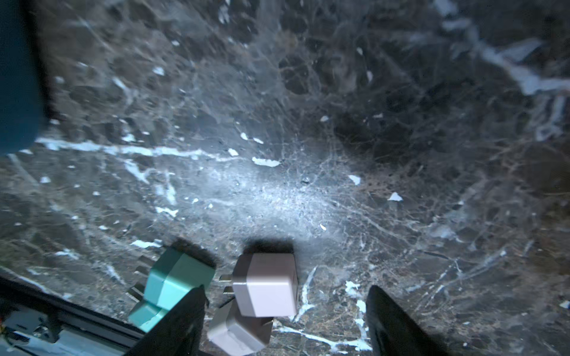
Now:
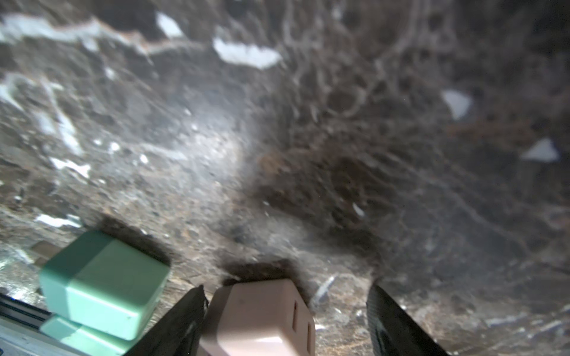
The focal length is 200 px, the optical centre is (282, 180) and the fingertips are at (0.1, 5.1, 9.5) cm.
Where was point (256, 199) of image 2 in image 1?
[270, 224]
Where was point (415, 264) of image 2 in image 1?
[358, 255]
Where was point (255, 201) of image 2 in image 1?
[269, 225]
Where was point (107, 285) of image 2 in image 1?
[184, 279]
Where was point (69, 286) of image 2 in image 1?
[166, 279]
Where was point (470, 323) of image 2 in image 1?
[398, 292]
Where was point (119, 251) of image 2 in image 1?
[187, 259]
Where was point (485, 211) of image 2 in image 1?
[382, 224]
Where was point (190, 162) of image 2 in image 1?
[236, 206]
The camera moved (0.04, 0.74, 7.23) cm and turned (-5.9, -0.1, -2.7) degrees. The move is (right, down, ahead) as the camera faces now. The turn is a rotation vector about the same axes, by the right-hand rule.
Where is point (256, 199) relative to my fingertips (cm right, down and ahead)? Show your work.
In image 1: (270, 224)
Lens distortion: small
Corrected for the turn = (270, 224) rotated by (5.9, 0.1, 2.7) degrees = (269, 202)
Parallax in x = 269 − 256 = 13 px
Pixels from centre = 269 − 282 = -13 px
Depth = (focal length × move right − pixels from centre × move ahead) / parallax = (200 × 0.04 − (-13) × 7.23) / 13 = (8 − (-93.99)) / 13 = 101.99 / 13 = 7.8 cm
Right of the camera = (x − centre x) × depth / focal length = (256 − 282) × 7.8 / 200 = -1.0 cm
Down from the camera = (y − centre y) × depth / focal length = (199 − 180) × 7.8 / 200 = 0.7 cm
From the fingertips = (right, down, depth) − fingertips = (-1.0, 0.7, 7.8) − (0.1, 5.1, 9.5) = (-1.1, -4.4, -1.7) cm
Between the fingers? no
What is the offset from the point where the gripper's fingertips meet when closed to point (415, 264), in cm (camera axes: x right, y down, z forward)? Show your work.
In image 1: (358, 255)
Lens distortion: small
Corrected for the turn = (358, 255) rotated by (5.9, 0.1, 2.7) degrees = (353, 236)
Parallax in x = 353 − 415 = -62 px
Pixels from centre = 353 − 282 = 71 px
Depth = (focal length × move right − pixels from centre × move ahead) / parallax = (200 × 0.04 − 71 × 7.23) / (-62) = (8 − 513.33) / (-62) = -505.33 / (-62) = 8.2 cm
Right of the camera ≈ 5.5 cm
Down from the camera ≈ 3.2 cm
From the fingertips = (right, down, depth) − fingertips = (5.5, 3.2, 8.2) − (0.1, 5.1, 9.5) = (5.4, -1.9, -1.3) cm
Between the fingers? no
